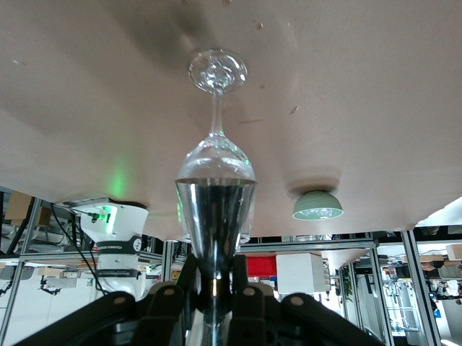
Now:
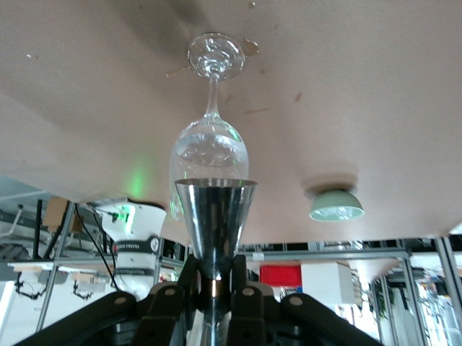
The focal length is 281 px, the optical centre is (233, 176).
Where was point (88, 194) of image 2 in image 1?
[66, 194]
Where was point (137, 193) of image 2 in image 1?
[119, 193]
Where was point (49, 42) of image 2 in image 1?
[40, 49]
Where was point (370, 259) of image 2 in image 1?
[341, 249]
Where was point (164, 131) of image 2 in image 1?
[156, 137]
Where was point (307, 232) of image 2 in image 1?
[286, 227]
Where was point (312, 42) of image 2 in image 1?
[313, 62]
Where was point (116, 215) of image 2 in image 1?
[97, 215]
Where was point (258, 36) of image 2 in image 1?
[263, 55]
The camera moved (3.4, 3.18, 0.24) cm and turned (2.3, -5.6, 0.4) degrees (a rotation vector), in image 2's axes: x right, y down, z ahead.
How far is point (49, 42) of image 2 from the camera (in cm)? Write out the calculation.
Match in image 1: (40, 49)
Lens distortion: small
Without the rotation = (40, 49) rotated by (-2.3, 5.6, -0.4) degrees = (80, 70)
Parallax in x = 80 - 49 = 31 px
Pixels from centre = 80 - 233 = -153 px
Depth = (focal length * move right - pixels from centre * move ahead) / parallax = (281 * 3.4 - (-153) * 0.24) / 31 = (955.4 - (-36.72)) / 31 = 992.12 / 31 = 32.0 cm
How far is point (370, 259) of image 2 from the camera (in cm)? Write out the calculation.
Match in image 1: (341, 249)
Lens distortion: small
Without the rotation = (341, 249) rotated by (-2.3, 5.6, -0.4) degrees = (376, 264)
Parallax in x = 376 - 370 = 6 px, too small to triangulate
Depth: about 184.0 cm
